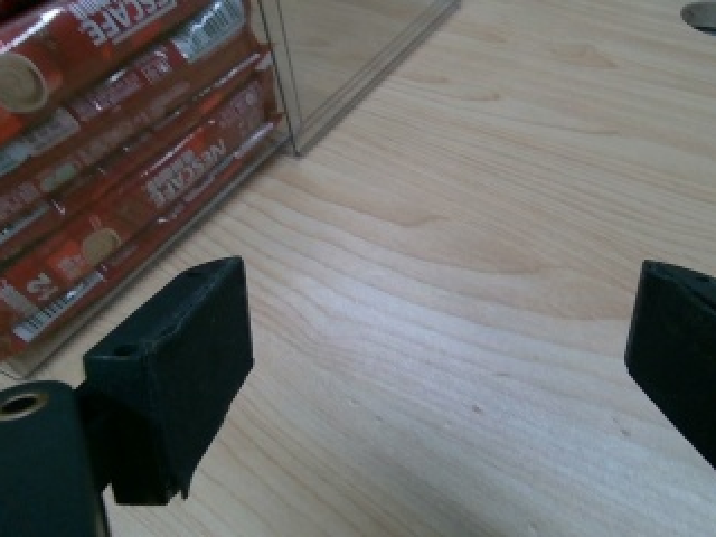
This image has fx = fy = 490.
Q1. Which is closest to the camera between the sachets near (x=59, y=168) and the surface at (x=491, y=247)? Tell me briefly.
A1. Looks like the sachets near (x=59, y=168).

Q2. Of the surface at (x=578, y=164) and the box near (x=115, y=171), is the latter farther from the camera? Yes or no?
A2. no

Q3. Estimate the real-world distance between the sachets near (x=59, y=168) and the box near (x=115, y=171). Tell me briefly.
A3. ~0.019 meters

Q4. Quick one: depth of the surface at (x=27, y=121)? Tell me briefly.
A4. Roughly 0.145 meters.

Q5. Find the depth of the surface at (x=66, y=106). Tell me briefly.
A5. The surface at (x=66, y=106) sits about 0.152 meters away.

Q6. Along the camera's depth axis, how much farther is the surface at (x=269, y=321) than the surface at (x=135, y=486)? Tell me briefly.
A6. The surface at (x=269, y=321) is farther by 0.117 meters.

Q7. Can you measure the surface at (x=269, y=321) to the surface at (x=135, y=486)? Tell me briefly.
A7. Just about 0.118 meters.

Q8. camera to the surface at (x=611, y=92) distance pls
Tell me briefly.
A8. 0.260 meters, roughly.

